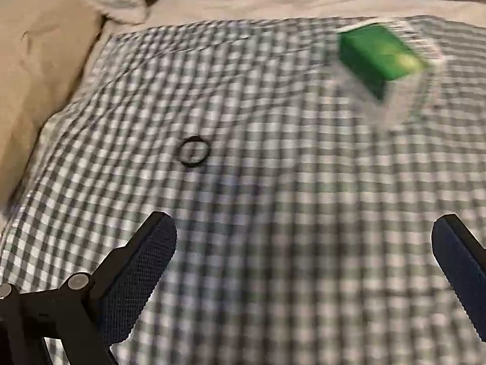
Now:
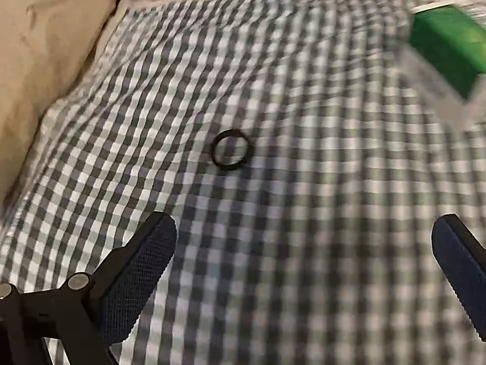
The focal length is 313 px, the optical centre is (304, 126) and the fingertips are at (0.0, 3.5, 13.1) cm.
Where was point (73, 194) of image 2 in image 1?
[68, 192]
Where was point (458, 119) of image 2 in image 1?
[382, 121]
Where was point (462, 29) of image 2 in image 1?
[379, 43]
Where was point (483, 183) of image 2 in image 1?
[404, 174]
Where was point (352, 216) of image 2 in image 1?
[288, 201]
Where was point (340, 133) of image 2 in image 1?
[281, 135]
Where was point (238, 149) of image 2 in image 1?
[199, 151]
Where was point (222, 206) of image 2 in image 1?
[186, 195]
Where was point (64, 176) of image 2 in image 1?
[60, 177]
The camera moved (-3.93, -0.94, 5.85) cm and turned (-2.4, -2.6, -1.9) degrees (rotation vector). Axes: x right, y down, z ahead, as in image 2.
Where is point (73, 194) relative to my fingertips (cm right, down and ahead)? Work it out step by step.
Match in image 1: (68, 192)
Lens distortion: significant, but it mostly cancels in the depth
Corrected for the turn = (68, 192) rotated by (2.4, 2.6, 1.9) degrees = (89, 169)
Shift in y = 169 - 194 = -25 px
Pixels from centre = 169 - 126 = 43 px
Depth = (focal length · move down - pixels from centre · move ahead) / shift = (313 · (-0.94) - 43 · 5.85) / (-25) = (-294.22 - 251.55) / (-25) = -545.77 / (-25) = 21.8 cm
Right of the camera ≈ -20.5 cm
Down from the camera ≈ 6.1 cm
From the fingertips = (right, down, depth) - fingertips = (-20.5, 6.1, 21.8) - (0.0, 3.5, 13.1) = (-20.5, 2.6, 8.7) cm
Between the fingers? no
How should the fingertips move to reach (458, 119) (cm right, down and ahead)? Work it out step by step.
Match in image 1: (382, 121)
Lens distortion: too large to triangulate
Depth by eye ≈ 23.4 cm
Right of the camera ≈ 12.7 cm
Down from the camera ≈ -0.5 cm
From the fingertips = (right, down, depth) - fingertips = (12.7, -0.5, 23.4) - (0.0, 3.5, 13.1) = (12.7, -4.0, 10.3) cm
Between the fingers? no
